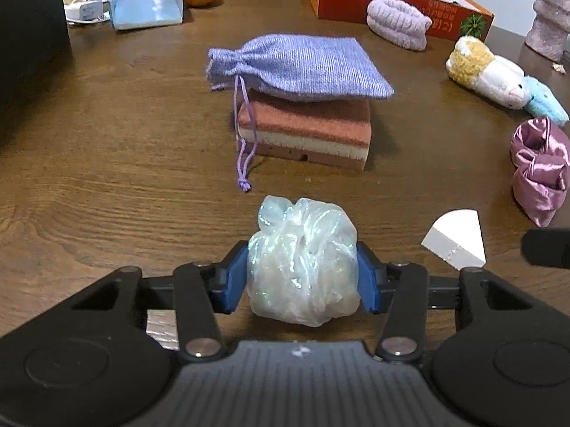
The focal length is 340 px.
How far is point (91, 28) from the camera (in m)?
0.41
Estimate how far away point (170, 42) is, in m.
0.38
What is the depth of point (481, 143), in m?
0.31
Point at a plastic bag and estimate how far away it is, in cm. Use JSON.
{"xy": [302, 269], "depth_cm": 12.8}
